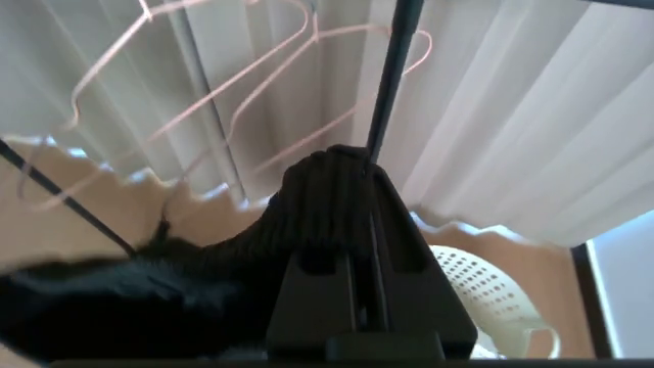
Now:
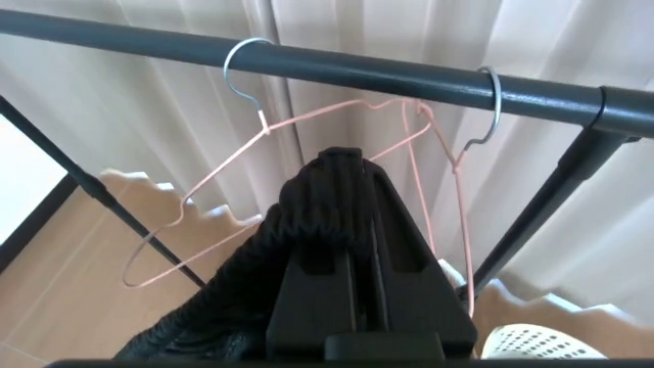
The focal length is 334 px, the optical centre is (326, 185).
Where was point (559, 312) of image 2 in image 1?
[463, 234]
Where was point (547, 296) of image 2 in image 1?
[452, 223]
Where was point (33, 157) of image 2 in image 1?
out of view
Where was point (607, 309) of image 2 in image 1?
[498, 229]
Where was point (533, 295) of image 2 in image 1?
[441, 222]
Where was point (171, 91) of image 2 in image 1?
[67, 33]
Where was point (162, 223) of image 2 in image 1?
[78, 191]
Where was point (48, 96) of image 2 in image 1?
out of view
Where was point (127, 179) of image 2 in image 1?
[28, 148]
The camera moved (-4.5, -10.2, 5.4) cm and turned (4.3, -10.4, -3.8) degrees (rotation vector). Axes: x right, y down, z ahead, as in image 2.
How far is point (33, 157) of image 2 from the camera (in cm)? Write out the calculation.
In image 1: out of view, so can't triangulate
Depth ≈ 148.3 cm
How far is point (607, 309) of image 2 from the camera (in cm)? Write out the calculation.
In image 1: (498, 229)
Lens distortion: small
Corrected for the turn = (498, 229) rotated by (-4.3, 10.4, 3.8) degrees = (582, 277)
Disparity in y = 277 - 309 = -32 px
Pixels from centre = 277 - 185 = 92 px
Depth = (focal length * move down - pixels from centre * move ahead) / disparity = (334 * (-10.2) - 92 * 5.4) / (-32) = (-3406.8 - 496.8) / (-32) = -3903.6 / (-32) = 122.0 cm
